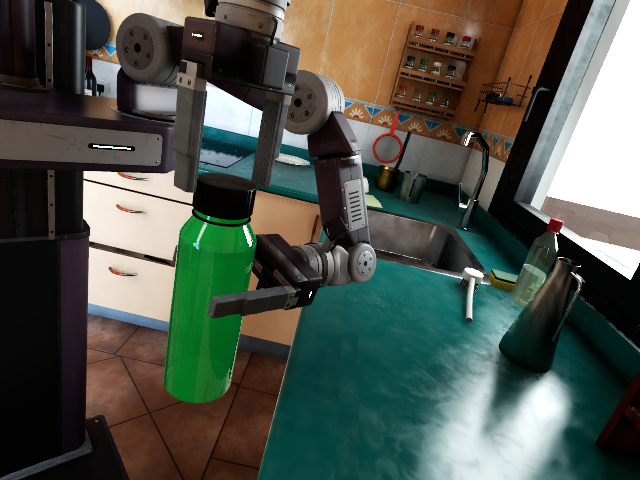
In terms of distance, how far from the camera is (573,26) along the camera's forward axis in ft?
4.515

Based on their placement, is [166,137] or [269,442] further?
[166,137]

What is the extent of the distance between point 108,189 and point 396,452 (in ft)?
5.446

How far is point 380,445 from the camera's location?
0.531 meters

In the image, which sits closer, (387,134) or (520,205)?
(520,205)

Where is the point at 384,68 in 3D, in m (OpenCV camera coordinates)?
(0.334, -0.887, 2.095)

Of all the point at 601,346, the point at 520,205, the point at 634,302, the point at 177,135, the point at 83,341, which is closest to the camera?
the point at 177,135

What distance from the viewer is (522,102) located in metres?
1.685

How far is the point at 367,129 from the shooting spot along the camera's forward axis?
2.205m

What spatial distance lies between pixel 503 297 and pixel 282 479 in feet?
2.741

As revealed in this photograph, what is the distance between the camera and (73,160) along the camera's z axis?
587 millimetres

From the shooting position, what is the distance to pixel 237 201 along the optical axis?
0.427 metres

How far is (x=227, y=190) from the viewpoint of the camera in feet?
1.367

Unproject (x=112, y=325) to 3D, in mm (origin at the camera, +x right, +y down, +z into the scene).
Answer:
(-1025, 422, 2000)

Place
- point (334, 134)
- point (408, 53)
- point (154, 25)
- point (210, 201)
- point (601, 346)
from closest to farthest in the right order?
point (210, 201), point (334, 134), point (154, 25), point (601, 346), point (408, 53)

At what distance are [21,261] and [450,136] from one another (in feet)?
6.496

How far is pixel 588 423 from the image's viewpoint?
2.193ft

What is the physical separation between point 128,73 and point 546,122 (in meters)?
1.351

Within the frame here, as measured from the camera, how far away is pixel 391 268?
110.5 centimetres

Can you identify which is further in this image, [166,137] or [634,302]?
[634,302]

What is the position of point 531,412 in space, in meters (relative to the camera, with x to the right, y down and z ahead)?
(0.346, 0.282, 0.663)

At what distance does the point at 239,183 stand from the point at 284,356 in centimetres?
172.0

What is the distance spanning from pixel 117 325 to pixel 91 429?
2.953 ft
